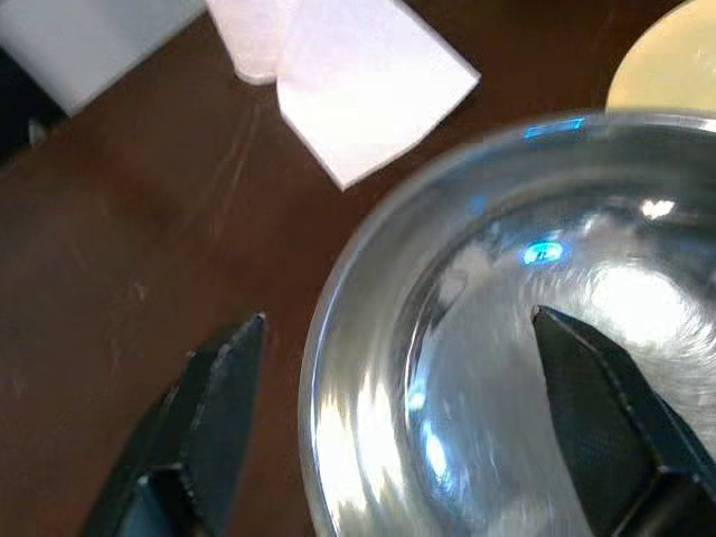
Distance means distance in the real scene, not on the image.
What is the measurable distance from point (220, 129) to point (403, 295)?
0.203m

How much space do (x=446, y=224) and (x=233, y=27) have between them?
0.186 m

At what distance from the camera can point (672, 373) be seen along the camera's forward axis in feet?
0.447

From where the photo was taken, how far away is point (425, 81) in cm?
24.1

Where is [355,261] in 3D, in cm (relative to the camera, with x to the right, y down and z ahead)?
(-0.2, -0.2, 16.6)

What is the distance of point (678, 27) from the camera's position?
8.82 inches

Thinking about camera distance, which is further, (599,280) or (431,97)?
(431,97)

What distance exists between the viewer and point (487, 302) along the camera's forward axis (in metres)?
0.176

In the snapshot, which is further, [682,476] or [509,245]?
[509,245]

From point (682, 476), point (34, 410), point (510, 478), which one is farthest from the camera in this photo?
point (34, 410)

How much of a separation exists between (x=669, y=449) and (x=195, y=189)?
0.894 feet

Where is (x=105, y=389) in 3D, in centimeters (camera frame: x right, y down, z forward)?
(-12.4, 6.0, 22.1)

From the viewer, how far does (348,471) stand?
0.487ft

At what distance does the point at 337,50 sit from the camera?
0.825 feet

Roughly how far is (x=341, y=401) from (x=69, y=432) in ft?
0.469

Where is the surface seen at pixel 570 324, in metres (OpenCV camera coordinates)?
(0.045, 0.012, 0.097)

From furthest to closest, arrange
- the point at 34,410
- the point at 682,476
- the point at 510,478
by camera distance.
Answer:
1. the point at 34,410
2. the point at 510,478
3. the point at 682,476

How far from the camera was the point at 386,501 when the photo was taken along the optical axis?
0.478 feet

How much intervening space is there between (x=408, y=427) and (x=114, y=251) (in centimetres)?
20.9

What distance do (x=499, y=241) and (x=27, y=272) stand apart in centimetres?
28.0

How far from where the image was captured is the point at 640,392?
76 millimetres

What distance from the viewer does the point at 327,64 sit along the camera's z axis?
258 millimetres

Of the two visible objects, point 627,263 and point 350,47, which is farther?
point 350,47
